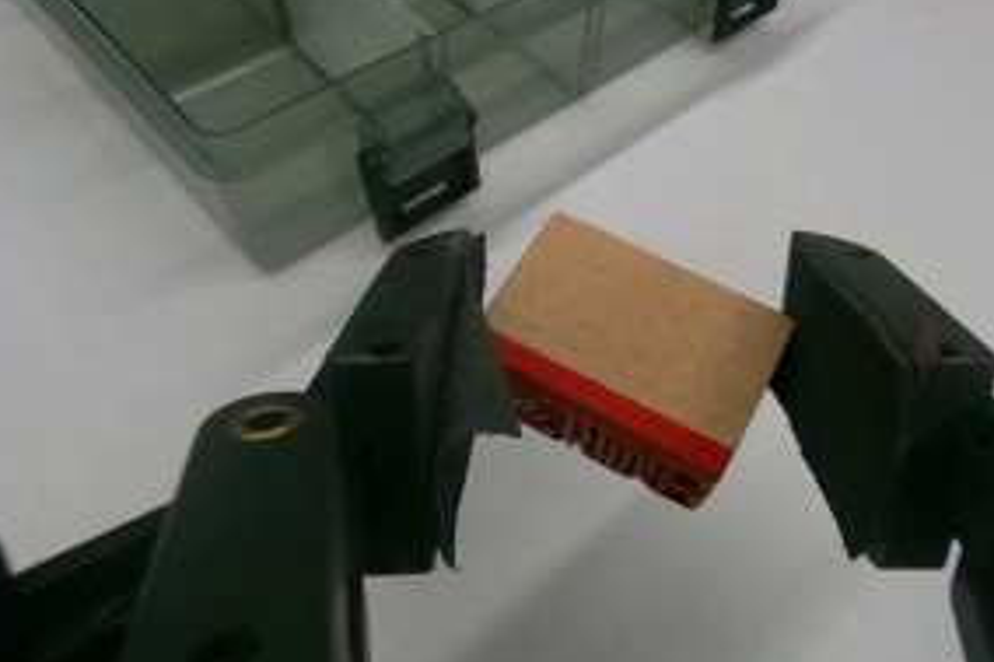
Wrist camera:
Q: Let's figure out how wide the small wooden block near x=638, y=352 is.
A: approx. 37 mm
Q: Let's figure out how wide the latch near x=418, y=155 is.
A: approx. 25 mm
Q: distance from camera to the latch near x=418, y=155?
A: approx. 157 mm
